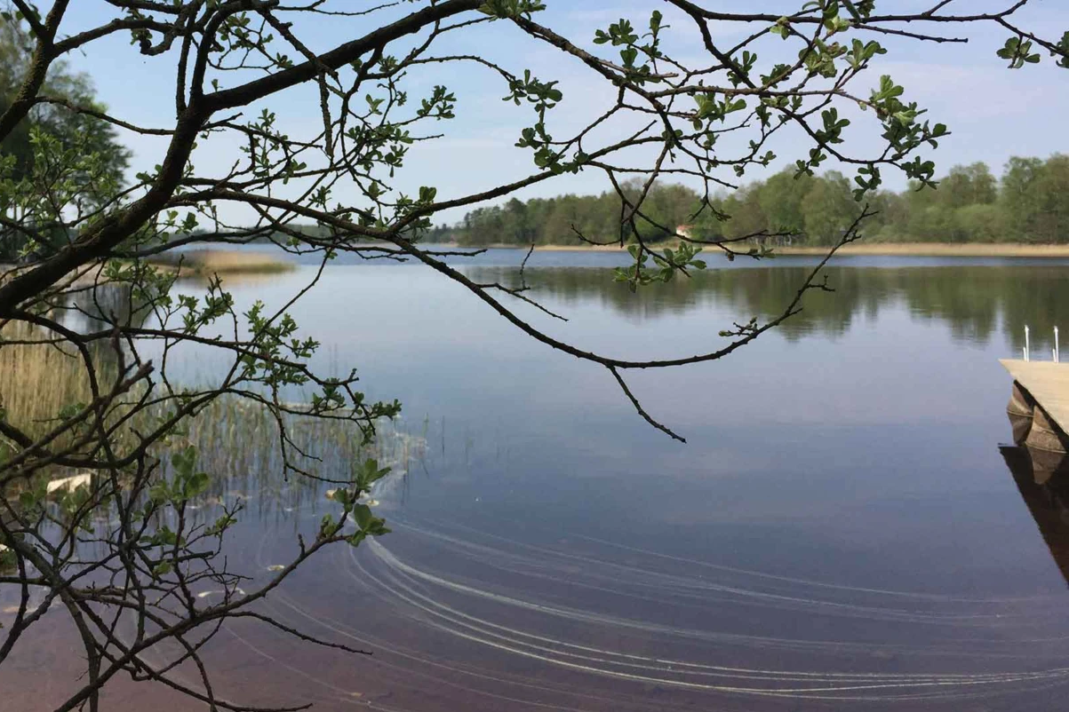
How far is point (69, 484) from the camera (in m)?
7.348
